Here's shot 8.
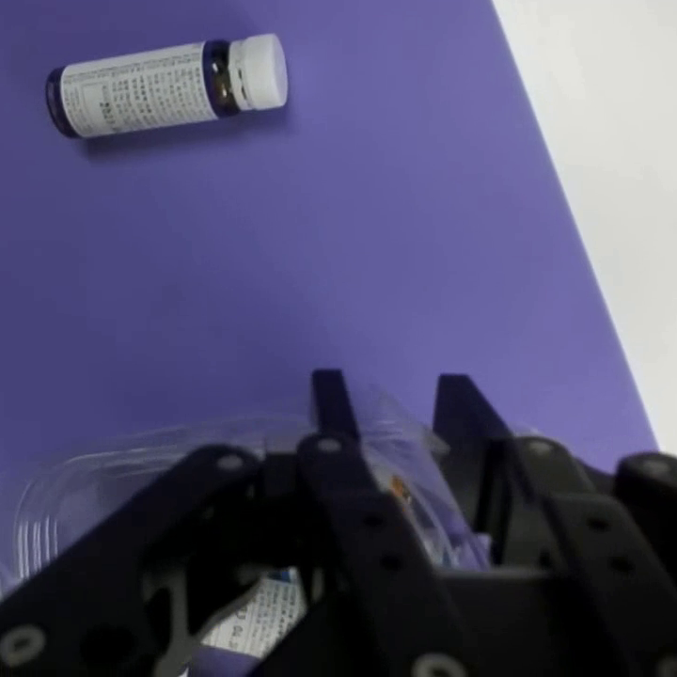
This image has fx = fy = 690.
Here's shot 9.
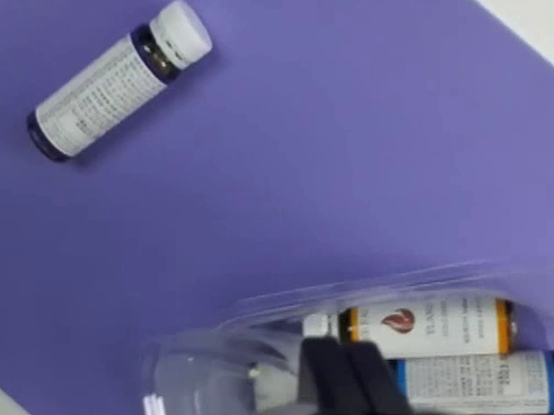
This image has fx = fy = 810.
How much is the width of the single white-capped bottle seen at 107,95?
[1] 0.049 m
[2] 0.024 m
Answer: 2
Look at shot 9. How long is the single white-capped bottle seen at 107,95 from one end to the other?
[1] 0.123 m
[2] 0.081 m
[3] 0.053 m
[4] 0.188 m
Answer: 2
